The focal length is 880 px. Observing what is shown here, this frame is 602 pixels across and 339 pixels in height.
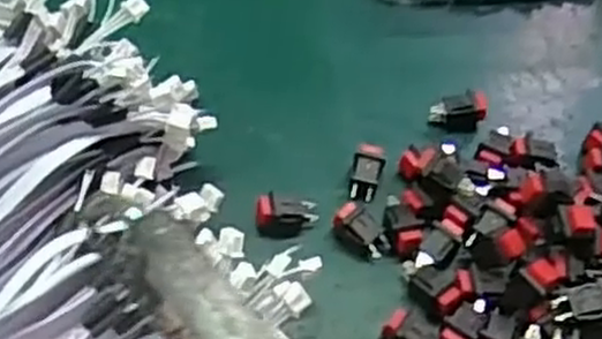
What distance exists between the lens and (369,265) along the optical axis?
370 millimetres

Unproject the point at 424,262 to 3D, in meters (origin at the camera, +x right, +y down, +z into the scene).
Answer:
(0.050, 0.037, 0.358)

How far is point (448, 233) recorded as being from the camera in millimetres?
364

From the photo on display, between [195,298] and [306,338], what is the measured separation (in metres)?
0.17

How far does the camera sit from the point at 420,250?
1.183ft

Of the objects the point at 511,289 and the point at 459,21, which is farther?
the point at 459,21

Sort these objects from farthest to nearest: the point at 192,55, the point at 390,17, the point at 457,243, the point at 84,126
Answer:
the point at 390,17 > the point at 192,55 > the point at 457,243 > the point at 84,126

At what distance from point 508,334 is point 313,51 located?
168 mm

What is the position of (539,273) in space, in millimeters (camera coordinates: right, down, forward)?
(90, 40, 339)

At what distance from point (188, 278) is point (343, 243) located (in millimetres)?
205

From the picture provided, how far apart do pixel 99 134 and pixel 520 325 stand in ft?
0.58

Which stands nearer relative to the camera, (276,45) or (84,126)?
(84,126)

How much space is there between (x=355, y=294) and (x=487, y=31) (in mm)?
175

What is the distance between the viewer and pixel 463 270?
1.162 feet

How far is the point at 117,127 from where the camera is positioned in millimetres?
326

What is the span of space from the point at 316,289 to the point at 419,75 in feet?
0.44

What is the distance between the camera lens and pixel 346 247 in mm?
371

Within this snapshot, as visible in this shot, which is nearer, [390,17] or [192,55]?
[192,55]

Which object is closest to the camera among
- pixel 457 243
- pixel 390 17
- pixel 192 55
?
pixel 457 243

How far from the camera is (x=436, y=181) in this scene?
14.48 inches

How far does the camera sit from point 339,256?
1.210 ft

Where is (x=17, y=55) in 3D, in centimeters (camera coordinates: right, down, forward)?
(-11.7, -4.7, 35.9)

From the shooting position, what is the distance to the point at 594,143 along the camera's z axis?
403mm
